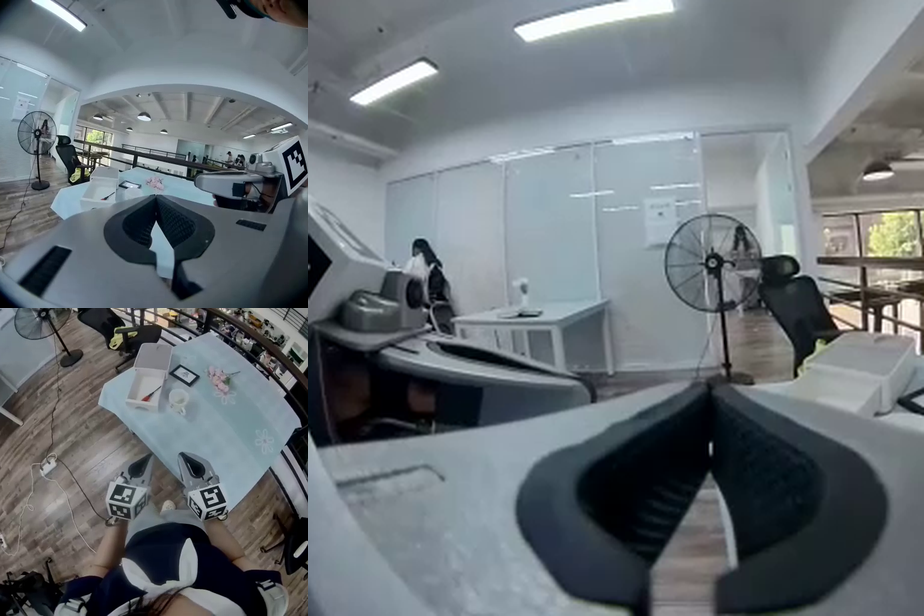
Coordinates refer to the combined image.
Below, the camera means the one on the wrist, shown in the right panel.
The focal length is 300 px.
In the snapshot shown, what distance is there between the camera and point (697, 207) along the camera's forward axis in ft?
8.98

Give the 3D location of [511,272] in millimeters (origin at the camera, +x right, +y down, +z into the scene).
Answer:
(-1185, -377, 3505)

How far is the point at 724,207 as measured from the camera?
2.97 meters

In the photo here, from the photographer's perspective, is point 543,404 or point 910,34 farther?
point 910,34

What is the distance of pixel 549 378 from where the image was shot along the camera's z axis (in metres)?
0.16

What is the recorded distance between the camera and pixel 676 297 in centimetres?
296.9

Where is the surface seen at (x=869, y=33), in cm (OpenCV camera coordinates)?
(138.5, -156.7, 86.9)

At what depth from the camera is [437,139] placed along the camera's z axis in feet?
11.84

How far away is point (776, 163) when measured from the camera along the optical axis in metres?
2.58

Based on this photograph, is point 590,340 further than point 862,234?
No

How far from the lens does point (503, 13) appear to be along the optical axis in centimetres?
216.0

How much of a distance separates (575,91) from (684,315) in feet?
8.89

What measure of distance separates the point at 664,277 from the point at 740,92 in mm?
2064

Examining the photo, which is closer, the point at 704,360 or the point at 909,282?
the point at 704,360

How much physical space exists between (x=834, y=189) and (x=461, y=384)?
574.6 cm

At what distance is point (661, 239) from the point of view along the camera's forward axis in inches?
114.28

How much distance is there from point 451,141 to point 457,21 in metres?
1.53
